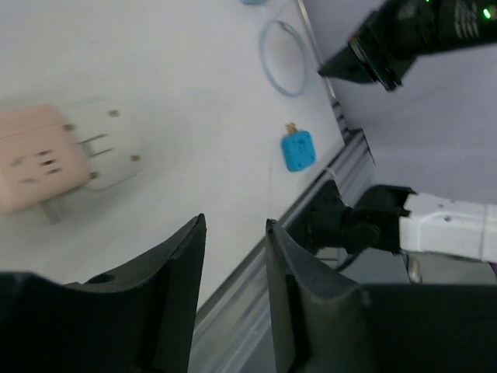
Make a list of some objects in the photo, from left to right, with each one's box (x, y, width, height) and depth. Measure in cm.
white plastic plate: [62, 100, 80, 90], 24.3 cm
blue object: [281, 131, 35, 41], 46.0 cm

